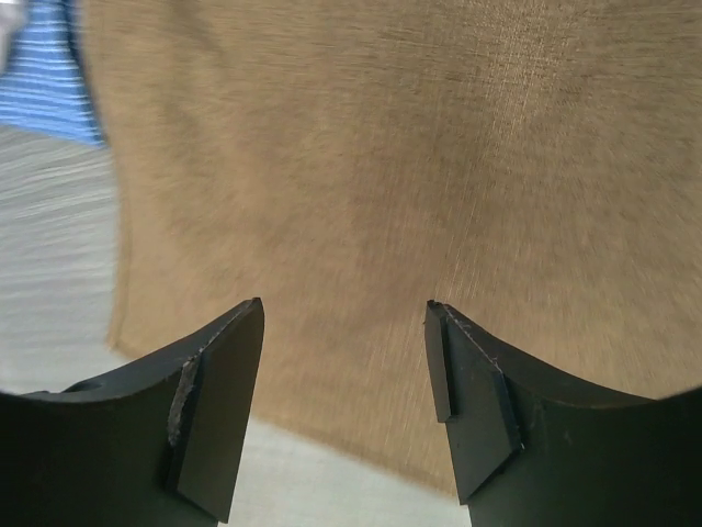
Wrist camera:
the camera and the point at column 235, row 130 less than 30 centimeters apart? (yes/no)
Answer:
yes
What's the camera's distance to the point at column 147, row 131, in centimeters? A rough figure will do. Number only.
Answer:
26
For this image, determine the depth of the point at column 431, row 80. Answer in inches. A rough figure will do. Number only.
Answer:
8
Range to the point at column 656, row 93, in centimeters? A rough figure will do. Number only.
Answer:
17
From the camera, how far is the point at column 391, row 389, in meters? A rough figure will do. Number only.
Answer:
0.24
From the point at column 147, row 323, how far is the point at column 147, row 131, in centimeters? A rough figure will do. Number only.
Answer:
13
